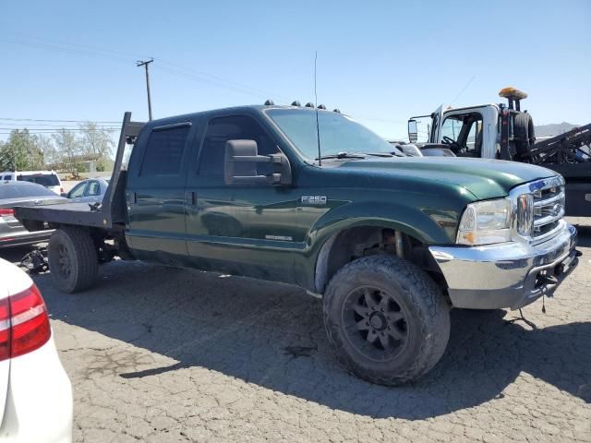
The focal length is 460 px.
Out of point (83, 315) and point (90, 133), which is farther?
point (90, 133)

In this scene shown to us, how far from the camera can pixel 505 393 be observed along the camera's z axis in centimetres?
298

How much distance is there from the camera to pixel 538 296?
117 inches

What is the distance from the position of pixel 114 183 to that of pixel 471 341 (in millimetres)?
3867

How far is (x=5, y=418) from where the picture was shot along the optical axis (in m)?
1.60

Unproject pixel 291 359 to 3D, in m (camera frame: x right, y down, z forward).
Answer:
(-0.03, 1.08, 3.63)

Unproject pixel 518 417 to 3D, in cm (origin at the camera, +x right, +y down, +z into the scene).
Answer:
(130, 114, 271)

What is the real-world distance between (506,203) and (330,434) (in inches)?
68.8

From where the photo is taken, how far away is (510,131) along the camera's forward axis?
868 cm

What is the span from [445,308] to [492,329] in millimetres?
1207

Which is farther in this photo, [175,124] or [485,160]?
[175,124]

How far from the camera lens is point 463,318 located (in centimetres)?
421

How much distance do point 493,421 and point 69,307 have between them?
4478mm

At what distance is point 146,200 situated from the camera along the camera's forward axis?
15.5ft

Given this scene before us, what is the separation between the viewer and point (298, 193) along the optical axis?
3537 millimetres

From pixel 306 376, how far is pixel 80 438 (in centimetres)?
148

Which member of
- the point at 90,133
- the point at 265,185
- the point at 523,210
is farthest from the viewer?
the point at 90,133

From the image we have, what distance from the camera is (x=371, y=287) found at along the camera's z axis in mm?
3154

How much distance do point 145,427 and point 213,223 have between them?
5.96ft

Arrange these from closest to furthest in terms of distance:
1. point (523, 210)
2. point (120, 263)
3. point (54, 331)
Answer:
point (523, 210), point (54, 331), point (120, 263)

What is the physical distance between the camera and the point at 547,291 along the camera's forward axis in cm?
305

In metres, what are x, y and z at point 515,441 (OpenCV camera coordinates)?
(1.18, 1.18, 2.49)

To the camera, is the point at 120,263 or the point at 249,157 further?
the point at 120,263
